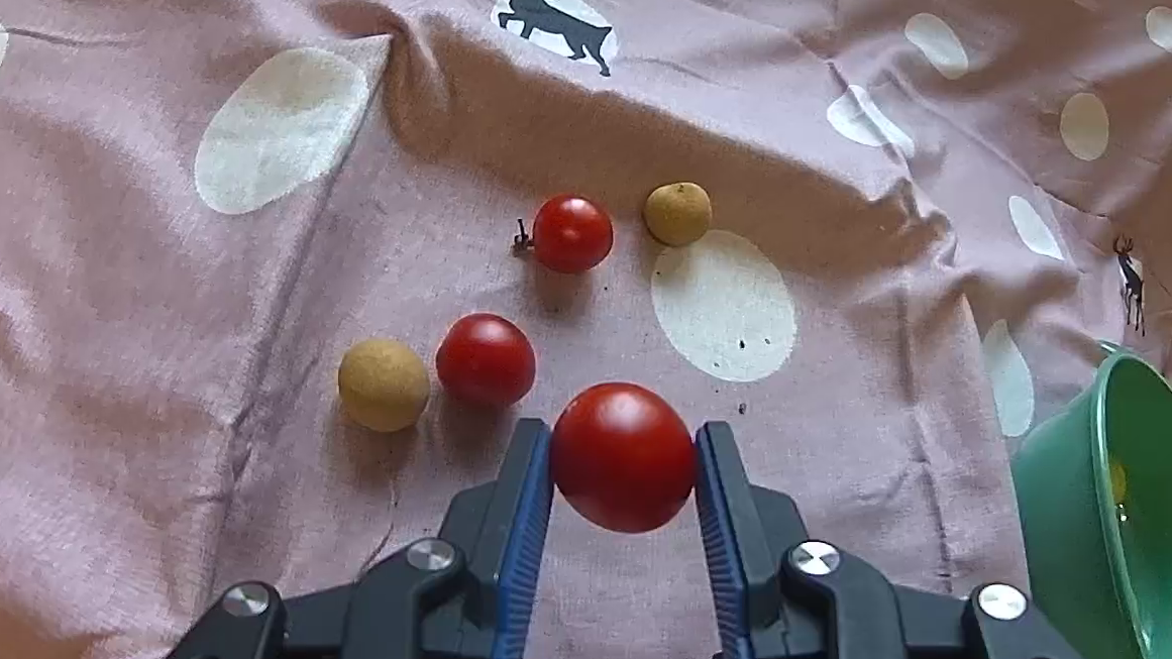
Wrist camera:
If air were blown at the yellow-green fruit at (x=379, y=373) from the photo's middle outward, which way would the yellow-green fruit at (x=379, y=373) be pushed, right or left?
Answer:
Left.
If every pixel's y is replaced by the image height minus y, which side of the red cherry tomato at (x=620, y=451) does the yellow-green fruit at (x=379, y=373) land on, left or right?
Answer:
Left.
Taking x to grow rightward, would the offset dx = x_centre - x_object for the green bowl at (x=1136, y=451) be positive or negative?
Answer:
Negative.
